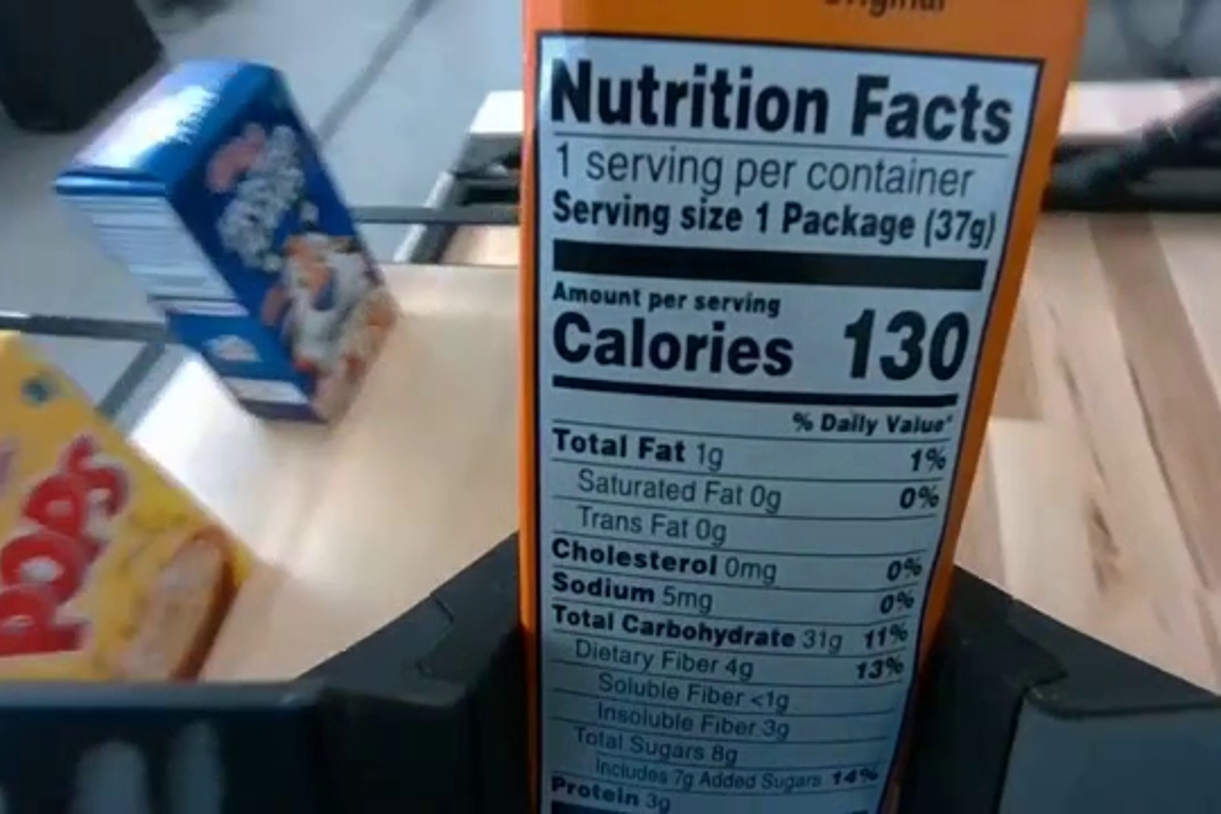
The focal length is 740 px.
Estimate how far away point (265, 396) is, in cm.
29.7
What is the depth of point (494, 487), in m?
0.282
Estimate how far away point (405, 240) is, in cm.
63.1
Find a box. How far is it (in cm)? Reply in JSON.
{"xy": [200, 191], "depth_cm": 23.1}
